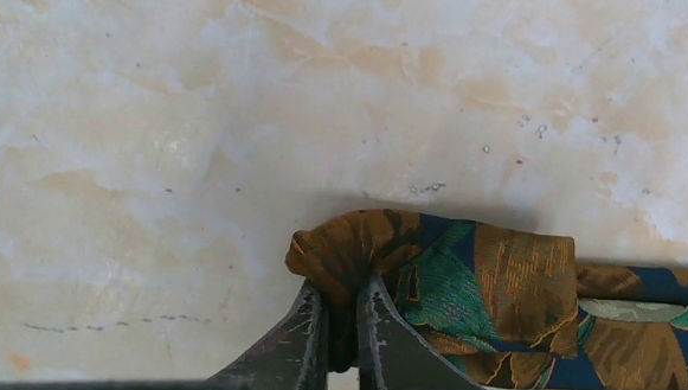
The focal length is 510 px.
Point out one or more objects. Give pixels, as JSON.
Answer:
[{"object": "brown tie", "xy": [522, 293]}]

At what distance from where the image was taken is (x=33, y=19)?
12.8 centimetres

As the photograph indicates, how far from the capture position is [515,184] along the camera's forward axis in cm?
16.0

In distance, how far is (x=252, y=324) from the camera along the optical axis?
15.2 centimetres

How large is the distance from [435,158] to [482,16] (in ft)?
0.14

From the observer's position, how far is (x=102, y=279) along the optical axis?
14.2cm

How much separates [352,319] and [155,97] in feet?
0.25

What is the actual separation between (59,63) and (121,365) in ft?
0.28

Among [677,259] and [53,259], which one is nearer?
[53,259]

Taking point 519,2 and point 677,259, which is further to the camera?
point 677,259

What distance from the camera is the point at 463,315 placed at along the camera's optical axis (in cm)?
14.6

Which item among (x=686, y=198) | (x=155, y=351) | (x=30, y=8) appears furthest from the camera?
(x=686, y=198)

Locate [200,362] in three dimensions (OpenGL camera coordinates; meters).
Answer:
(-0.042, -0.050, -0.151)

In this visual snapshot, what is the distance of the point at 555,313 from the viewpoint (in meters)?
0.15

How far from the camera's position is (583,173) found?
0.16 m

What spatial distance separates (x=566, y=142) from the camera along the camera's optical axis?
16.1 centimetres

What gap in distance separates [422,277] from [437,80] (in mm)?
57

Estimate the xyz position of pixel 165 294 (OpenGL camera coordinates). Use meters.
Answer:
(-0.051, -0.028, -0.146)
